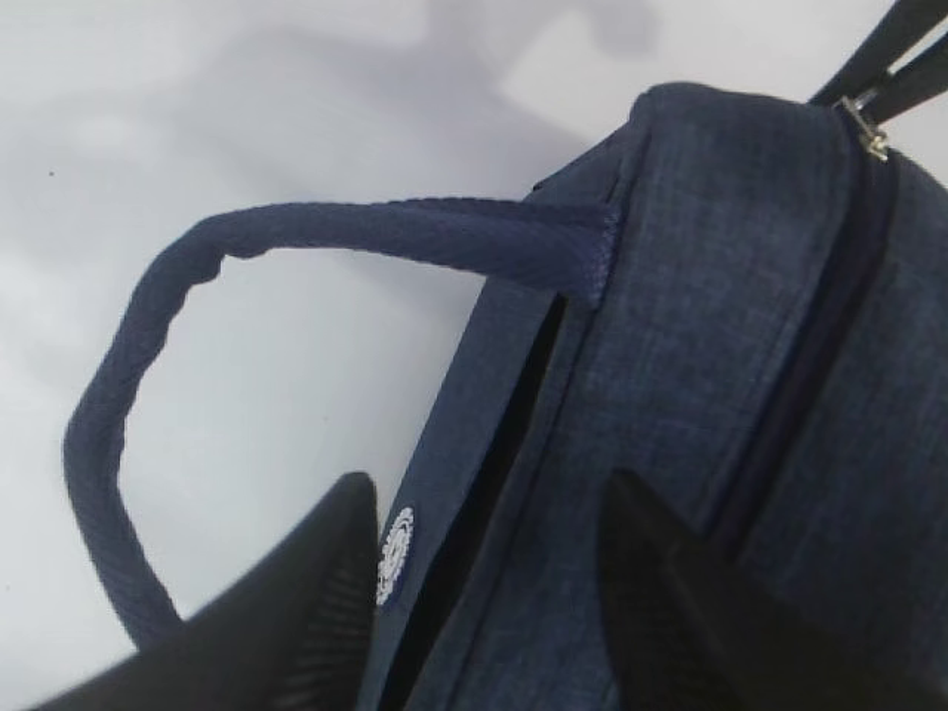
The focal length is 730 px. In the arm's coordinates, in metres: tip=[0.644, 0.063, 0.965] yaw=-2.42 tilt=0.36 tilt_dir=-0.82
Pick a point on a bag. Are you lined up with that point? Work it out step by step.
Bag: at (708, 314)
Going straight down, the gripper lands at: (490, 529)
Gap right in the picture ≈ 0.038 m
Gap up in the picture ≈ 0.039 m
Picture right, in the arm's axes = (cos(yaw), sin(yaw)) = (cos(-2.42), sin(-2.42)) = (-0.751, -0.661)
Picture up, in the arm's axes = (-sin(yaw), cos(yaw)) = (0.661, -0.751)
Move = gap right · picture right + gap up · picture up = 0.038 · (-0.751, -0.661) + 0.039 · (0.661, -0.751) = (-0.003, -0.054) m
Target = tip + move = (0.644, 0.063) + (-0.003, -0.054) = (0.641, 0.009) m
Length of the move = √((-0.003)² + (-0.054)²) = 0.054 m
Lined up (within 0.02 m)? 0.054 ≥ 0.02, so no
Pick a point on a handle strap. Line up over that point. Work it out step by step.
Handle strap: at (551, 248)
Going straight down, the gripper lands at: (490, 529)
Gap right in the picture ≈ 0.010 m
Gap up in the picture ≈ 0.051 m
Picture right, in the arm's axes = (cos(yaw), sin(yaw)) = (cos(-2.42), sin(-2.42)) = (-0.751, -0.661)
Picture up, in the arm's axes = (-sin(yaw), cos(yaw)) = (0.661, -0.751)
Move = gap right · picture right + gap up · picture up = 0.010 · (-0.751, -0.661) + 0.051 · (0.661, -0.751) = (0.026, -0.045) m
Target = tip + move = (0.644, 0.063) + (0.026, -0.045) = (0.670, 0.018) m
Length of the move = √(0.026² + (-0.045)²) = 0.052 m
Lined up before moving (within 0.02 m)? 0.052 ≥ 0.02, so no
